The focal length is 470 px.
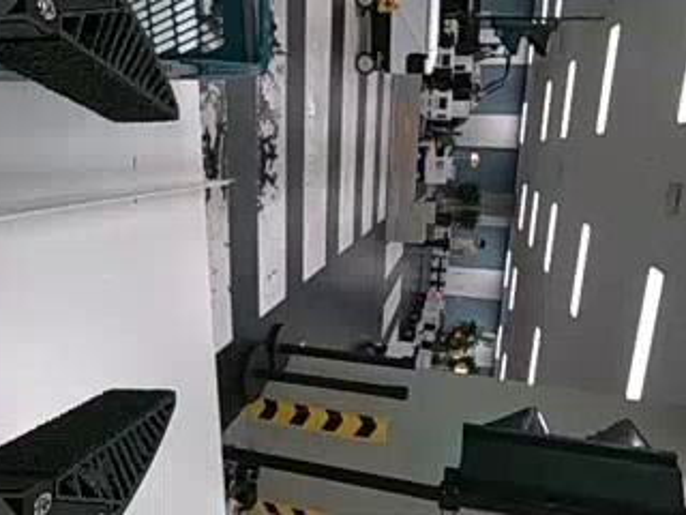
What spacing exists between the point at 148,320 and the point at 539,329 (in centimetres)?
871.6

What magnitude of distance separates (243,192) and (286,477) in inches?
65.12

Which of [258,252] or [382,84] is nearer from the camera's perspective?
[258,252]

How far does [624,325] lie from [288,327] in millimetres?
3272

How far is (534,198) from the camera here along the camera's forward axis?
10.320m

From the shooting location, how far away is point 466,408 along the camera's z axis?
2.725m

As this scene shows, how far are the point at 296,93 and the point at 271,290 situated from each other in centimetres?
126.4

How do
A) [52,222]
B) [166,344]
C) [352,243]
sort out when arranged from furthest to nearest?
[352,243], [166,344], [52,222]

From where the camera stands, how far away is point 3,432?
391 mm

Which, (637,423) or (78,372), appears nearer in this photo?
(78,372)

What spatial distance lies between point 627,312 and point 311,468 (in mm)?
3843

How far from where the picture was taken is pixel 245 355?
101.50 inches

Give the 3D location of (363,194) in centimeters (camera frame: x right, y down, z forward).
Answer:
(22.6, -69.5, 510.4)

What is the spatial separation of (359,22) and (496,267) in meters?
11.112

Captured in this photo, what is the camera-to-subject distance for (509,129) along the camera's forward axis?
1319.1cm

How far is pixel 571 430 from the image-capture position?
2530mm

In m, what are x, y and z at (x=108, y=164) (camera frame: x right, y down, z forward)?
(-0.240, -0.096, 0.478)

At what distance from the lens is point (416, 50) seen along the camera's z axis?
4.092 m

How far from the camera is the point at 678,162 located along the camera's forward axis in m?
3.569

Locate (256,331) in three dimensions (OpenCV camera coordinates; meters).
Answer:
(-0.499, 0.427, 2.695)

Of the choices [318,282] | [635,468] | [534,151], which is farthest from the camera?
[534,151]

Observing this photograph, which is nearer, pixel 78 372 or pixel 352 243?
pixel 78 372

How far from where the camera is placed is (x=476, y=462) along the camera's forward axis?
167.5 centimetres
